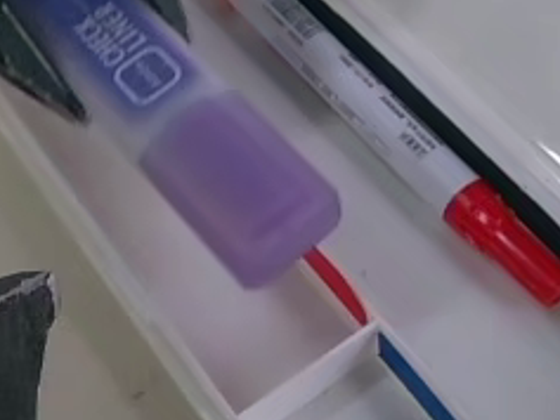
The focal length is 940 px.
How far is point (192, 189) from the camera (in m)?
0.19
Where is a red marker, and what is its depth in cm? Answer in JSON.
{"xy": [386, 126], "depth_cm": 23.1}
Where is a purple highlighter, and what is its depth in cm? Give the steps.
Pixel: (213, 156)
Endpoints: (102, 130), (188, 48)
Apparent size = sqrt((188 - 102)^2 + (130 - 48)^2) = 119 px
Physical size ≈ 2.5 cm
Distance = focal length * physical size / apparent size = 940 * 2.5 / 119 = 19.7 cm
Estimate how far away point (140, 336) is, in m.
0.21
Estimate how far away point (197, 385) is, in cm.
19.9
